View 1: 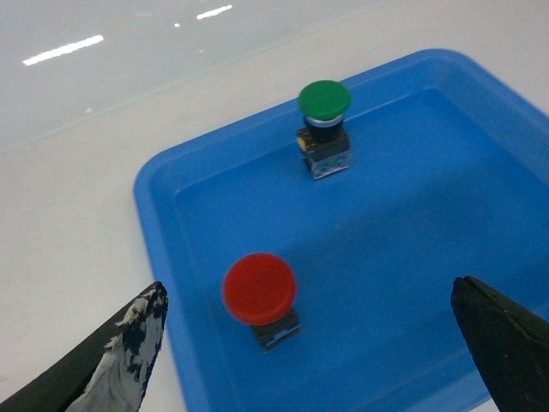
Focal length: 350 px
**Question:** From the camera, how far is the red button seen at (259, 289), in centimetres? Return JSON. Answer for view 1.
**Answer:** {"value_cm": 18}

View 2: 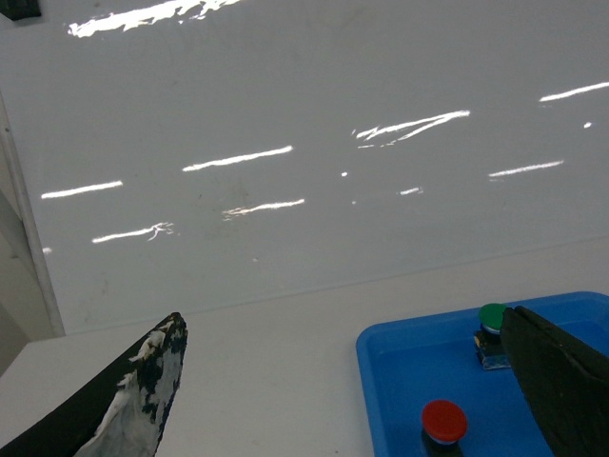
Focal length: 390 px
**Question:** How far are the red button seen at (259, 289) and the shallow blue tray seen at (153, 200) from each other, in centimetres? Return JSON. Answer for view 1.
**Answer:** {"value_cm": 14}

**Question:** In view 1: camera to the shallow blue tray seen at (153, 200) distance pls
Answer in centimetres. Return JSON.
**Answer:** {"value_cm": 28}

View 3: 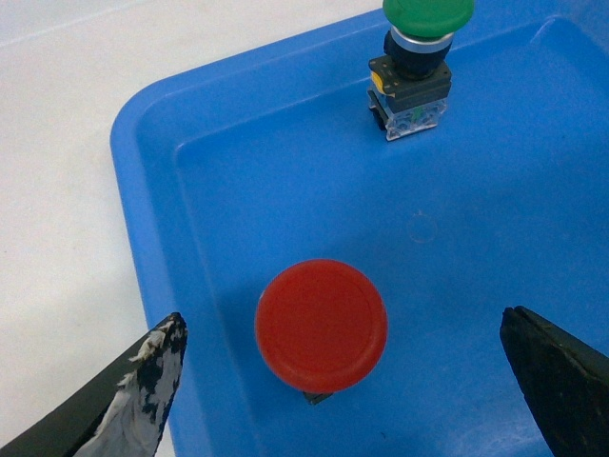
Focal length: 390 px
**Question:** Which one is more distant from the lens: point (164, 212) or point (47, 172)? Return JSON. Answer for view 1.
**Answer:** {"value": "point (47, 172)"}

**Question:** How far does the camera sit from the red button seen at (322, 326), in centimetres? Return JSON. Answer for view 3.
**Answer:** {"value_cm": 11}

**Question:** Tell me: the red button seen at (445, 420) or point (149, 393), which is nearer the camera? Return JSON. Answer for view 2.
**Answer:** {"value": "point (149, 393)"}

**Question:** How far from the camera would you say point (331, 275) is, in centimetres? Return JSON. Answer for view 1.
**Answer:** {"value_cm": 26}

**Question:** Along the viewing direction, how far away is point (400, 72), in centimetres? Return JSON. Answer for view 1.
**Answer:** {"value_cm": 33}

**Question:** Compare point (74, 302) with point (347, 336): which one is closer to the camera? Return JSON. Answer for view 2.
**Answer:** {"value": "point (347, 336)"}

